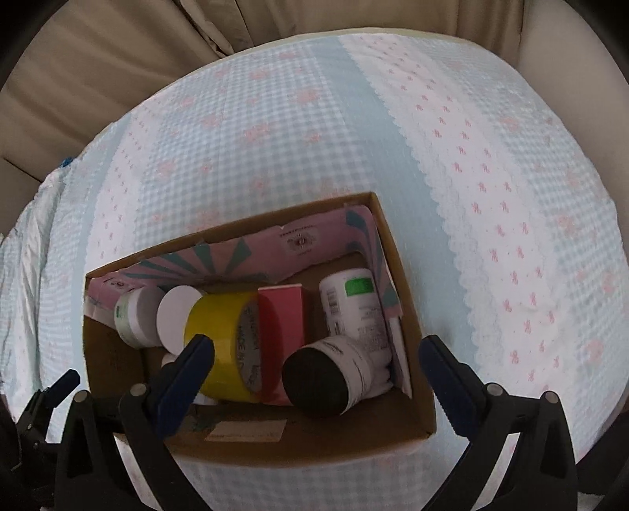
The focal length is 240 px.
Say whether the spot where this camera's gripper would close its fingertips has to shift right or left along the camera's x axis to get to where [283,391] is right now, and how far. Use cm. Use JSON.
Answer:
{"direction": "left", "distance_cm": 2.8}

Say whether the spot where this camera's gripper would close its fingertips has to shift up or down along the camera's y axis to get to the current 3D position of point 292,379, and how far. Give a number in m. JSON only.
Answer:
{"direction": "down", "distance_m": 0.042}

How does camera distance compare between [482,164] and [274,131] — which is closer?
[482,164]

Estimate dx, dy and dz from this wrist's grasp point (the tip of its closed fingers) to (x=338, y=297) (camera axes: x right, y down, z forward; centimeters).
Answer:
(1.7, -1.2, 5.7)

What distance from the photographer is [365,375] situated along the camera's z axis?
153 mm

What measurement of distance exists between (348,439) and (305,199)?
233 mm

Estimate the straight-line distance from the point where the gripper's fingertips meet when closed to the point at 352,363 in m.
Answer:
0.043

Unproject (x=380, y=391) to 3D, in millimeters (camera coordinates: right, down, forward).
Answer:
(52, 101, 171)

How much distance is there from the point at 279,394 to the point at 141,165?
45.7cm

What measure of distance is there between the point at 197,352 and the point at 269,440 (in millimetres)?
111

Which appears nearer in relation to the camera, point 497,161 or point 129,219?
point 497,161

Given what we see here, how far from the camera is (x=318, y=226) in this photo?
0.173m

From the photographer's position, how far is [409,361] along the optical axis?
13.0 cm

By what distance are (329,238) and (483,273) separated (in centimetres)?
16.9

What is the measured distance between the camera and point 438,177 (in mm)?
243

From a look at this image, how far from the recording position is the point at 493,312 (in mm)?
195

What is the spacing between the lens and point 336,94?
305 mm

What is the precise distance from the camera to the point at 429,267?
22.0 cm

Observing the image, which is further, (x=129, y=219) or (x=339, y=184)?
(x=129, y=219)

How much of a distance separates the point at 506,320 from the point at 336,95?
0.380 metres

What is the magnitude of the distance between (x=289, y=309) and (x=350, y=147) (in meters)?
0.208

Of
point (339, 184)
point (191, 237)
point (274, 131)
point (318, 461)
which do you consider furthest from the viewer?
point (274, 131)

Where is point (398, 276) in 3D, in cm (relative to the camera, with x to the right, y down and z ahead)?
(4.9, 0.6, 13.7)

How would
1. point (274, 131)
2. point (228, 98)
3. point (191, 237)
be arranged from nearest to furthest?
point (191, 237), point (274, 131), point (228, 98)

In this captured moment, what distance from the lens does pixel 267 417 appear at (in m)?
0.181

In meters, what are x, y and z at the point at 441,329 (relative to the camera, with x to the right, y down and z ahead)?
(0.120, 0.060, 0.203)

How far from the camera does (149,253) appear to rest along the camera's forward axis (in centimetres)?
17.2
